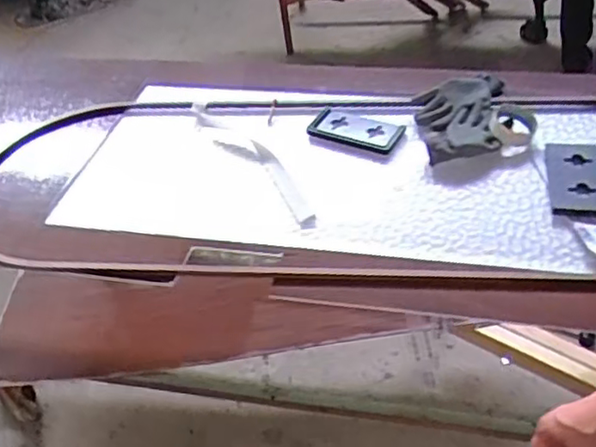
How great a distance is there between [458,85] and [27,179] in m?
0.892

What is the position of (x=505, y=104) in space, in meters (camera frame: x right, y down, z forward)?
(0.410, -0.236, 1.251)

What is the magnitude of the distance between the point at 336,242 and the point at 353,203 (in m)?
0.094

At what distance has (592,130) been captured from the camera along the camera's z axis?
1182 mm

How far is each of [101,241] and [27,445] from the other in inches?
35.70

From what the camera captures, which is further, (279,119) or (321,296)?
(279,119)

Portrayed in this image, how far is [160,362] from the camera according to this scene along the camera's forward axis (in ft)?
5.312

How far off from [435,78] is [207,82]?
49.9 centimetres

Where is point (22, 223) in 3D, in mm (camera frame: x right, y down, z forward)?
(-501, 1, 1202)

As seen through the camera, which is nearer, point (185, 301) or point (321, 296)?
point (321, 296)

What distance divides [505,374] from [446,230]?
851 mm

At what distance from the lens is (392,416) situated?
4.490ft

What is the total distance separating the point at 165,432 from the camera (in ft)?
5.775

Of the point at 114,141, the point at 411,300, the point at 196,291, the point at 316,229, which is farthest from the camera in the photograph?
the point at 196,291

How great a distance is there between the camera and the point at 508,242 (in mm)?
1005

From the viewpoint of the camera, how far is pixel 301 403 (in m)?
1.439

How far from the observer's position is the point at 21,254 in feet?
3.757

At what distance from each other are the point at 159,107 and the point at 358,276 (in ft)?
2.190

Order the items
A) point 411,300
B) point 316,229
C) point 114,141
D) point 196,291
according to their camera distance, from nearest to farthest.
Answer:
point 411,300 < point 316,229 < point 114,141 < point 196,291

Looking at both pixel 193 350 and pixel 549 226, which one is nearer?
pixel 549 226

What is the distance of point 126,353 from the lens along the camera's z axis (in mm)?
1607

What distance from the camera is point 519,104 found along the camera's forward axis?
125.8 centimetres

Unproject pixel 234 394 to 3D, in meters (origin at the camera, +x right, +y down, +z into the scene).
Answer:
(-0.142, 0.381, 1.445)
